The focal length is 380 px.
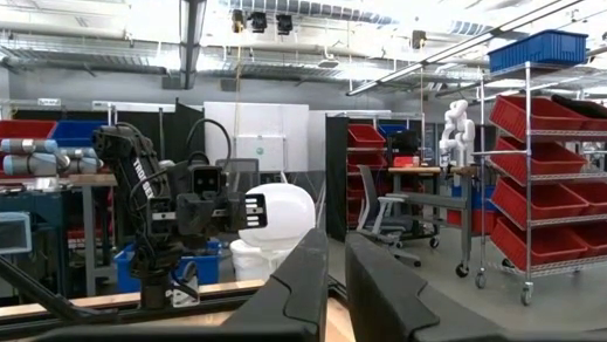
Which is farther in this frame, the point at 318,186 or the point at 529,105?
the point at 318,186

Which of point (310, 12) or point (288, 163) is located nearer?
point (310, 12)

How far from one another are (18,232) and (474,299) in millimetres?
3047

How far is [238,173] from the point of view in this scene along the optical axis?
13.155 feet

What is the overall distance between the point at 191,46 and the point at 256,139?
139.5 centimetres

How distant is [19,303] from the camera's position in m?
2.242

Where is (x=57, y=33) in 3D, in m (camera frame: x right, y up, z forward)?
(-2.878, 1.609, 4.429)

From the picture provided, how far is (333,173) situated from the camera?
478.6cm

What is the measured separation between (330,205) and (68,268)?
3059 mm

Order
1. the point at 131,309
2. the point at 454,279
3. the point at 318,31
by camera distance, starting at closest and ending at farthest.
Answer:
the point at 131,309
the point at 454,279
the point at 318,31

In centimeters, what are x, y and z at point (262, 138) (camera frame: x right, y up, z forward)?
(-55.0, 42.8, 509.9)

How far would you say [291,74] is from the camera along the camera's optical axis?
5.675 m

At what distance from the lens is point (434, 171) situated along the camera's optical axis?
380.5cm

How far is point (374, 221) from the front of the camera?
3.858 m

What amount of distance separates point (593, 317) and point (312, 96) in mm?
4376

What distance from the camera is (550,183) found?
2932 mm

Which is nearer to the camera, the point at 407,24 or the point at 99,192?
the point at 99,192

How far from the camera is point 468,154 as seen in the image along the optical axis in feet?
11.010

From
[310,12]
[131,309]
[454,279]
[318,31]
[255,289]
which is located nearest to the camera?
[131,309]

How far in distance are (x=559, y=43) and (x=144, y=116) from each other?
3.520 meters

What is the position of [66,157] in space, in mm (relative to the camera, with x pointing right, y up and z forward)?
(-1615, 91, 2551)

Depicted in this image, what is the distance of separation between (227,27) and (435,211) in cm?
333.1

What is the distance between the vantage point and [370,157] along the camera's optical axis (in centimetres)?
474.4
